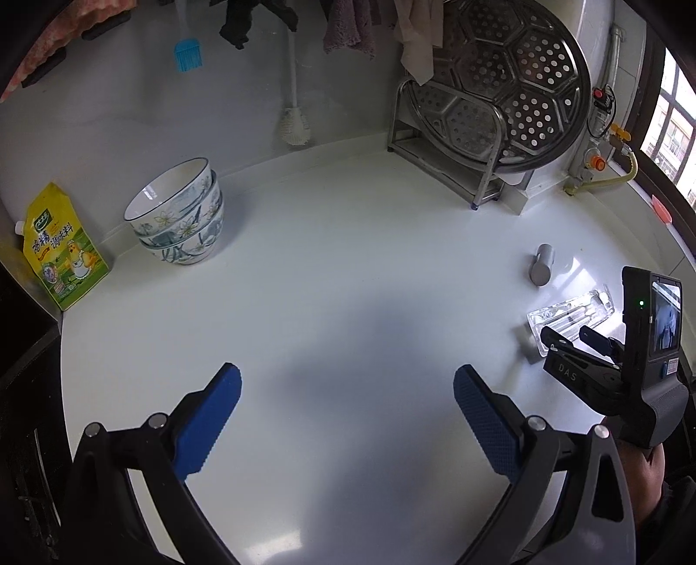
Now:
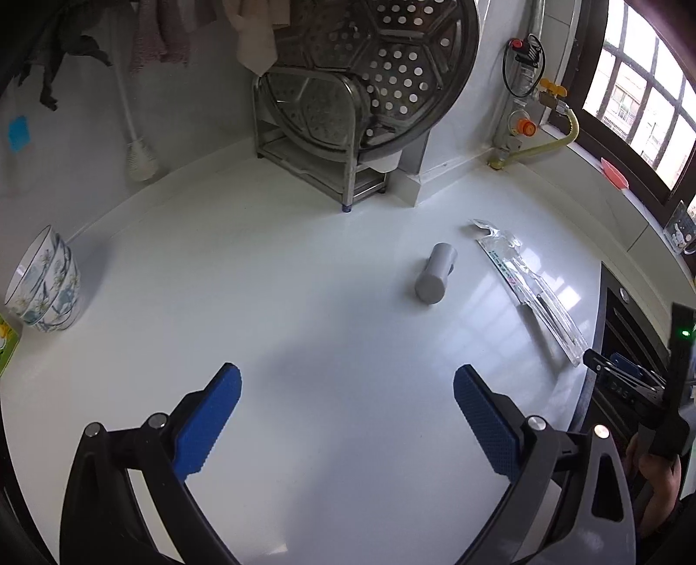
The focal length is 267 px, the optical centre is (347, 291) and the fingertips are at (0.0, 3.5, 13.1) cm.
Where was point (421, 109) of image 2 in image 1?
[546, 145]
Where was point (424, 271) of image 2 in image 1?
[536, 262]
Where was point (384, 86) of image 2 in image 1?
[521, 122]
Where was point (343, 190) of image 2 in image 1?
[476, 192]
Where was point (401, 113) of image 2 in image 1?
[531, 145]
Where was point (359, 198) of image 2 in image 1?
[484, 201]
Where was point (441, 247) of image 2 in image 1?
[545, 246]
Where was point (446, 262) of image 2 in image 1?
[549, 257]
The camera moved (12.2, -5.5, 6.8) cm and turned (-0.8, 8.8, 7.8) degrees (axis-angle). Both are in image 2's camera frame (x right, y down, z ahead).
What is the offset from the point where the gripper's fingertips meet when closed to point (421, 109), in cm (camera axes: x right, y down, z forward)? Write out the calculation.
Match in image 1: (546, 145)
Lens distortion: too large to triangulate
Depth: about 19.4 cm
Right of the camera: about 6.6 cm
Down from the camera: about -16.4 cm
From the fingertips = (right, down, depth) - fingertips = (6.6, -16.4, 19.4) - (0.0, 3.5, 13.1) = (6.6, -19.9, 6.3) cm
Would closing now pinch that exact spot? no
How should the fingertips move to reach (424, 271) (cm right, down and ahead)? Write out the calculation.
Match in image 1: (536, 262)
Lens distortion: too large to triangulate
Depth: about 25.3 cm
Right of the camera: about 7.5 cm
Down from the camera: about -1.9 cm
From the fingertips = (right, down, depth) - fingertips = (7.5, -1.9, 25.3) - (0.0, 3.5, 13.1) = (7.5, -5.4, 12.2) cm
Would closing now pinch that exact spot? no
